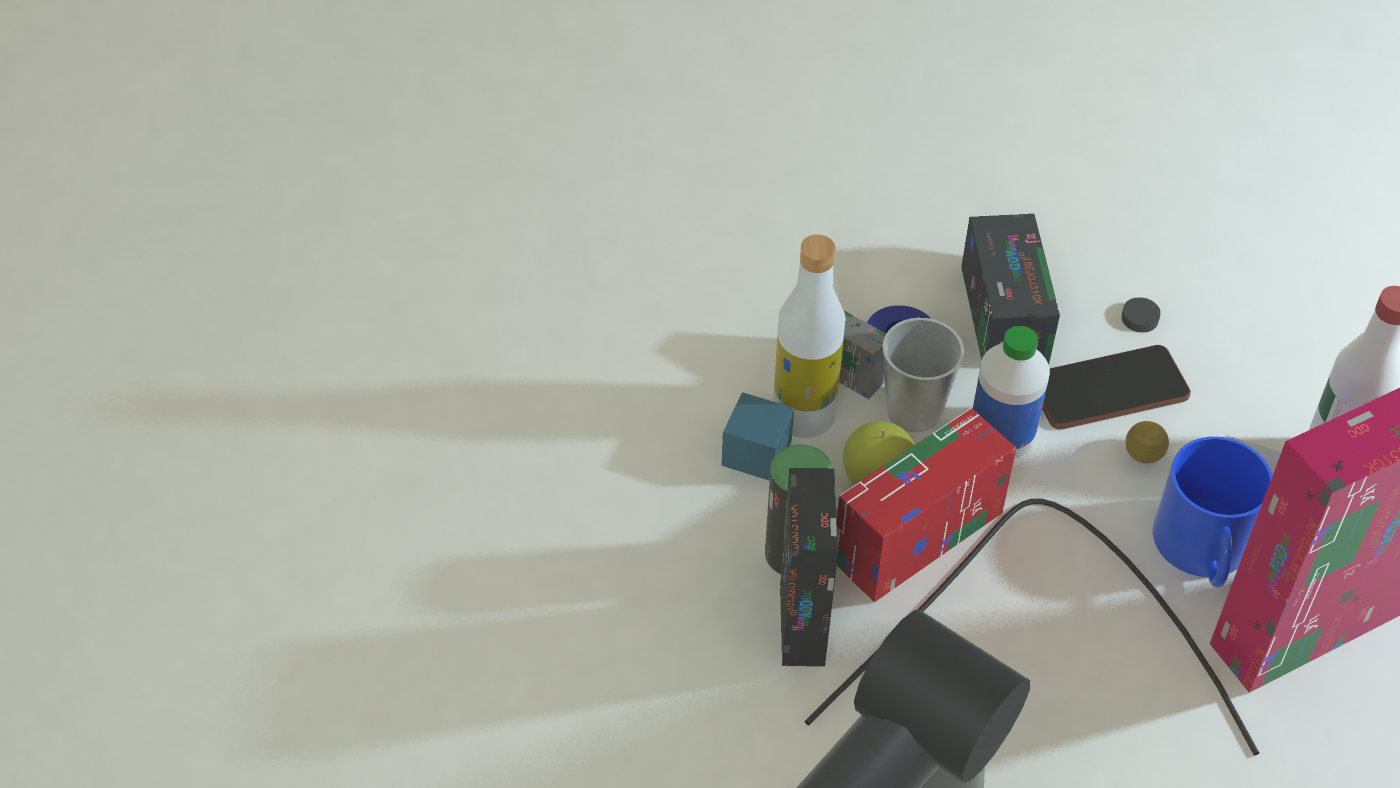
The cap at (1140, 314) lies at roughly 209 centimetres from the camera.
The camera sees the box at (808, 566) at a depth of 172 centimetres.
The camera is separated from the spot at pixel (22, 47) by 232 centimetres.
